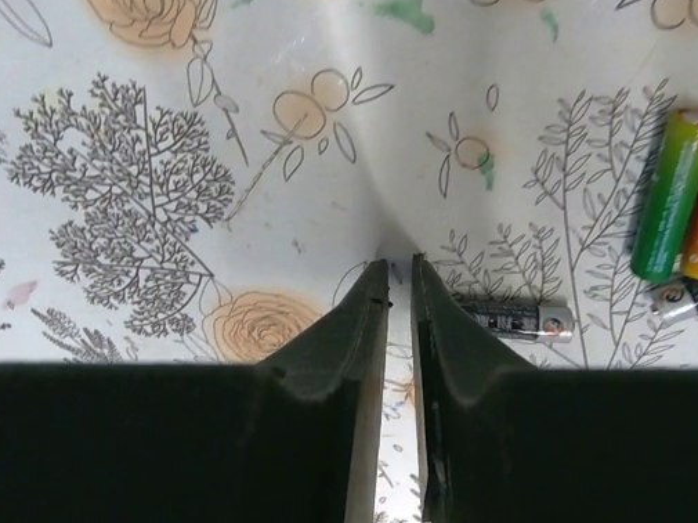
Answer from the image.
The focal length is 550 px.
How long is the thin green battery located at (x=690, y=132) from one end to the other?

It measures roughly 4.2cm.

